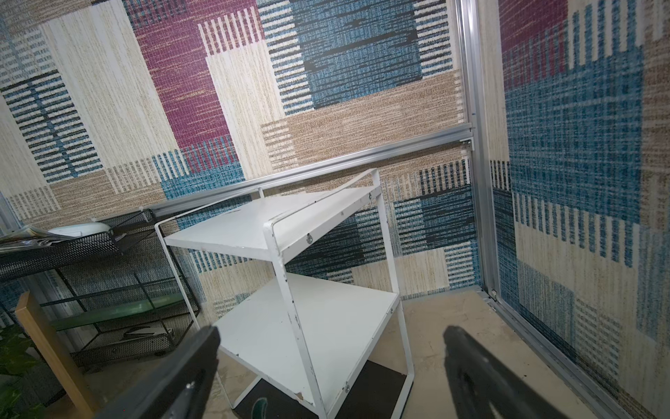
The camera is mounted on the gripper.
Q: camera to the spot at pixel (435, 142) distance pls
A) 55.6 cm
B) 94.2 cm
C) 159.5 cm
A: A)
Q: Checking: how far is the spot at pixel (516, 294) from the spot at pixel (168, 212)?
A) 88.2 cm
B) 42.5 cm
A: A)
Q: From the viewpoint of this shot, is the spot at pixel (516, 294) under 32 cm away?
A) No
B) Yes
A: A)
